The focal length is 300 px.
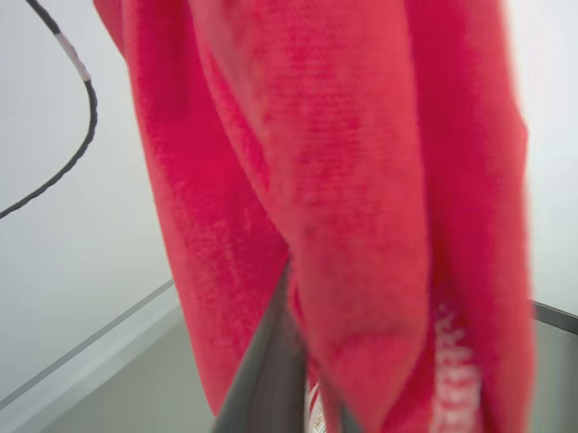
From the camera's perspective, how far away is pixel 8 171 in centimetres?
47.2

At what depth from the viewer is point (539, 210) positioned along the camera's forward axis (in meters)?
0.43

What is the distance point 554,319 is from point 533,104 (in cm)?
38.8

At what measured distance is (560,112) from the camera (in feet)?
1.19

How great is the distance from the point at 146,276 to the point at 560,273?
798 mm

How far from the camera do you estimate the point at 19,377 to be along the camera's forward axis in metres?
0.56

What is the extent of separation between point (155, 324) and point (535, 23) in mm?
877

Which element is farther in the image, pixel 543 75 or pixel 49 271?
pixel 49 271

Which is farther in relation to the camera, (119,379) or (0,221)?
(119,379)

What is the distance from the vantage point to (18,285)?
52.1 cm

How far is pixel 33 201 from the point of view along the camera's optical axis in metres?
0.51

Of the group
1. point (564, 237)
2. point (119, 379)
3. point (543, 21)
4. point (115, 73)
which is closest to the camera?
point (543, 21)

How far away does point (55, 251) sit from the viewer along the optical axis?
0.55 metres

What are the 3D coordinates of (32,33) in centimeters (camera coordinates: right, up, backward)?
(-40.2, 28.7, -46.2)

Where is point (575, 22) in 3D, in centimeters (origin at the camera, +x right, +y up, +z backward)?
(34.1, 23.3, -31.2)

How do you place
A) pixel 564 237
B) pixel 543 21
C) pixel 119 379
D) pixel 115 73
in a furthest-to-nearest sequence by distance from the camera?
1. pixel 119 379
2. pixel 115 73
3. pixel 564 237
4. pixel 543 21

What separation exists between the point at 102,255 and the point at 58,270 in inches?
2.90

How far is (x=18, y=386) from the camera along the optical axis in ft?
1.83

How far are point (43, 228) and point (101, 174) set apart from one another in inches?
5.13

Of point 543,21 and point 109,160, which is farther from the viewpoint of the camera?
point 109,160

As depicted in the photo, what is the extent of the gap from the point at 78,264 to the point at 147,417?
31.6 centimetres

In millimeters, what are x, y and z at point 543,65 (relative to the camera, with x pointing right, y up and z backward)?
(332, 198, -353)

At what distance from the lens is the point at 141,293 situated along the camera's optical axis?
0.68m
